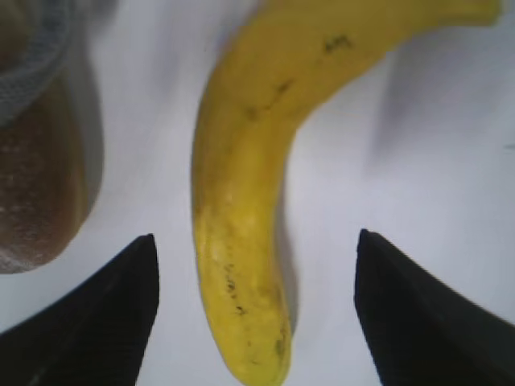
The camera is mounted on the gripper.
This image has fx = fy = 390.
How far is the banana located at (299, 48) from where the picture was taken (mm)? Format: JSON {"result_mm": 114}
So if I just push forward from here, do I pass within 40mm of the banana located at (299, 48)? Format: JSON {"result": false}
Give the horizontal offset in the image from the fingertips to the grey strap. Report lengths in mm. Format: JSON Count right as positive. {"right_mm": -74}
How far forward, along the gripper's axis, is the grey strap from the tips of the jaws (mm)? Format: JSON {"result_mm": 32}
